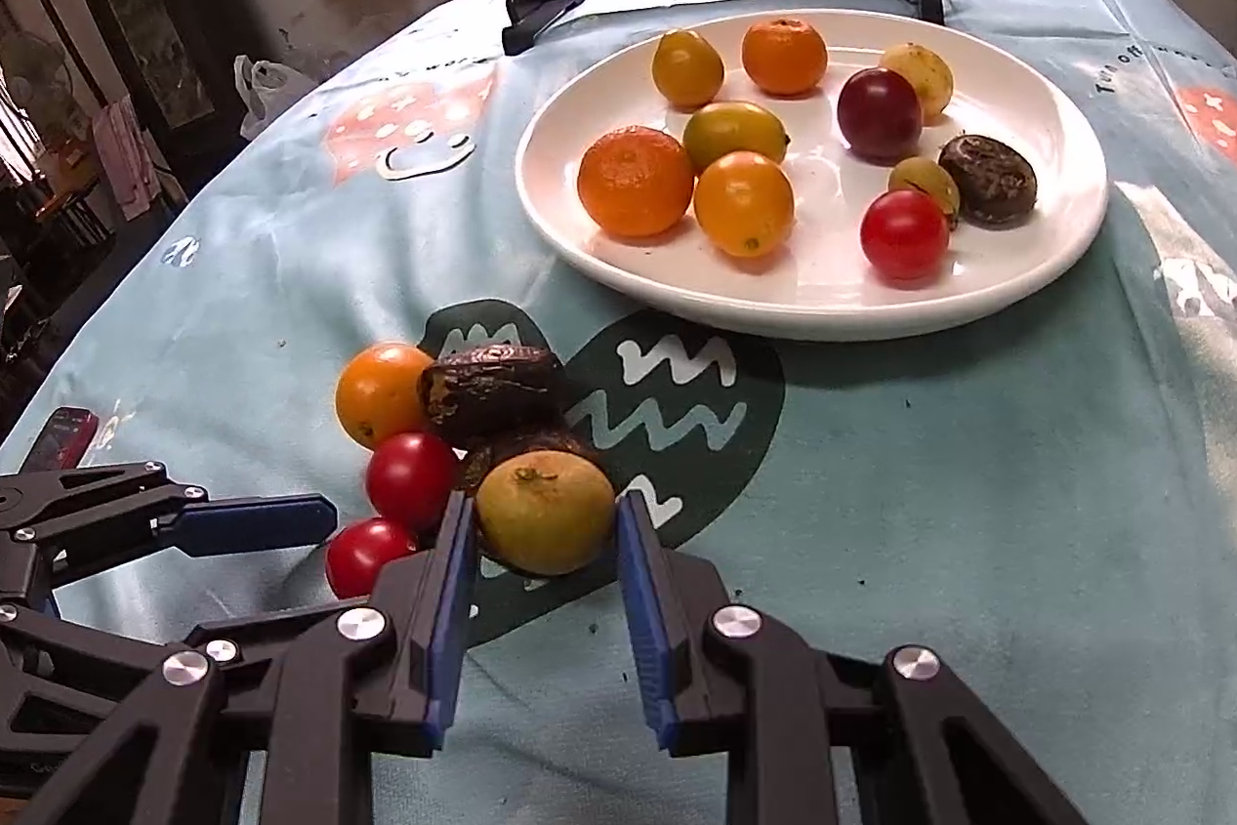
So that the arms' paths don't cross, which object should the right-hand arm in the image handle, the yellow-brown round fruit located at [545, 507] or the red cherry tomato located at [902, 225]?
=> The red cherry tomato.
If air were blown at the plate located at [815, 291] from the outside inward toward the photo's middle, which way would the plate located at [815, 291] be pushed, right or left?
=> Left.
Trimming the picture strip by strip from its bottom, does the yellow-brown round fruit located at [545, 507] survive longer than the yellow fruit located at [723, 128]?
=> No.
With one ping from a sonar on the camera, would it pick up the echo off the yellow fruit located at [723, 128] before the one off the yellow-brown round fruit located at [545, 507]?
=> No.
